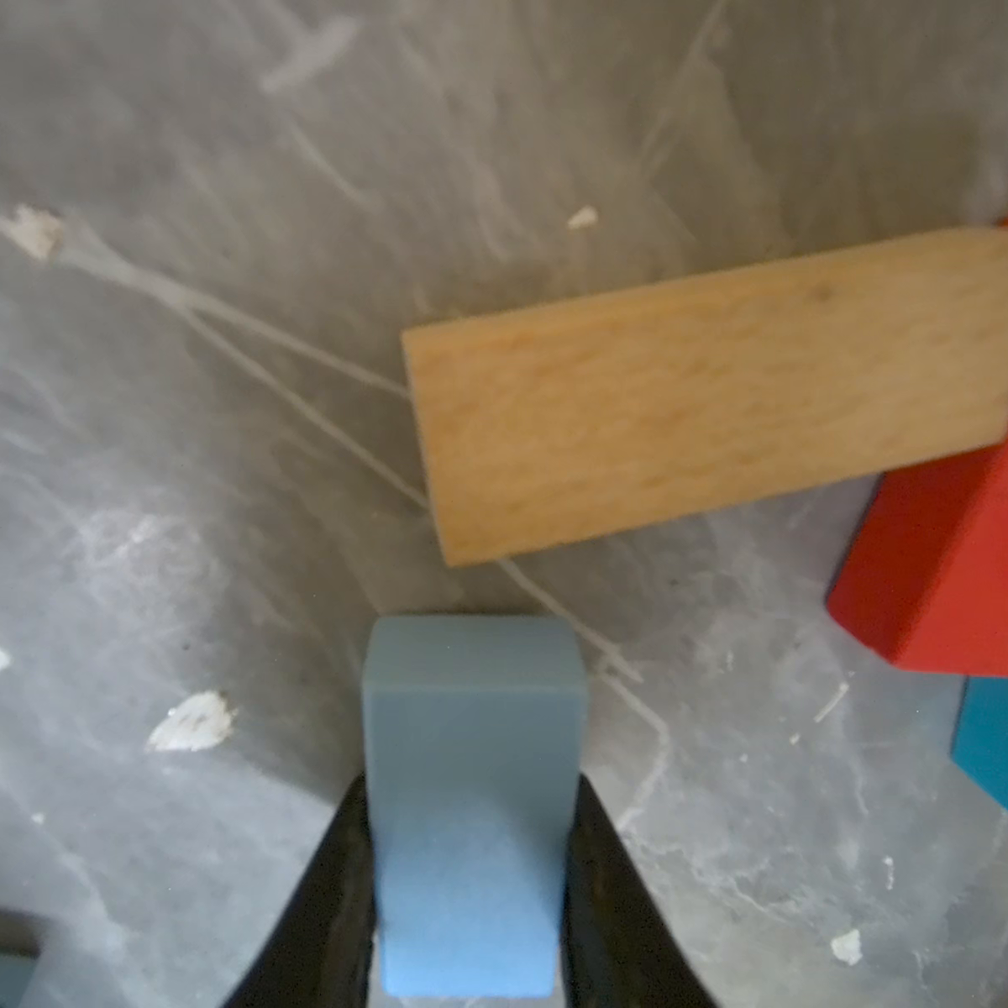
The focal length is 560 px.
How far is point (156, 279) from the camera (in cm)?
6.2
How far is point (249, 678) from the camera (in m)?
0.083
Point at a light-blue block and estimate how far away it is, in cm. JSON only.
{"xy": [472, 684], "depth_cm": 7.1}
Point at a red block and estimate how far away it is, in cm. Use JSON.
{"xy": [993, 530], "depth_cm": 7.7}
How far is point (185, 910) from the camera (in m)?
0.098
